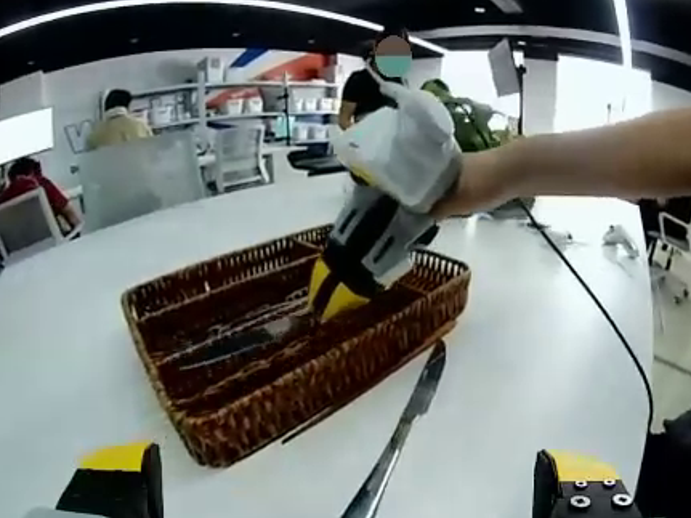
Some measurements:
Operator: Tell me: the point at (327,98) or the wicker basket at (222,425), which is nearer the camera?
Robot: wicker basket at (222,425)
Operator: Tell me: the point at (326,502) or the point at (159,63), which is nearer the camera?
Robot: point at (326,502)
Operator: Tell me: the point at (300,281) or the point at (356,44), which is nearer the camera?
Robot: point at (300,281)
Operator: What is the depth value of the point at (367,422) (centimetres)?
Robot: 24.4
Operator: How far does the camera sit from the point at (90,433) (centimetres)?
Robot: 20.4
